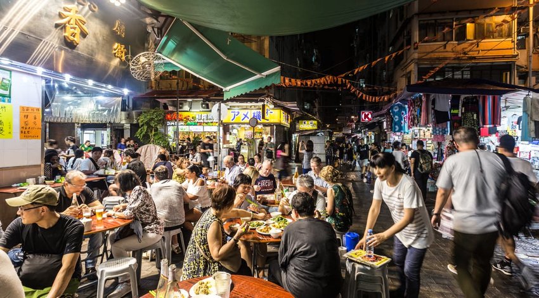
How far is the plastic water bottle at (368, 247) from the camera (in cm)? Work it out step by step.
Edges: (370, 229), (369, 258)
Actual size ≈ 38.6 cm
Apparent size = √((370 - 369)² + (258 - 229)²) = 29 px
Focal length ≈ 280 px
Distance = focal length · actual size / apparent size = 280 · 38.6 / 29 = 372.7 cm
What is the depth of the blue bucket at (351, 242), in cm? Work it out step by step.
Edges: (350, 231), (350, 251)
Actual size ≈ 31.9 cm
Apparent size = 251 - 231 = 20 px
Distance = focal length · actual size / apparent size = 280 · 31.9 / 20 = 446.6 cm
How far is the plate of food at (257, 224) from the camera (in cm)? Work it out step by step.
Edges: (248, 224), (265, 222)
Actual size ≈ 27.3 cm
Apparent size = √((265 - 248)² + (224 - 222)²) = 17 px
Distance = focal length · actual size / apparent size = 280 · 27.3 / 17 = 449.6 cm
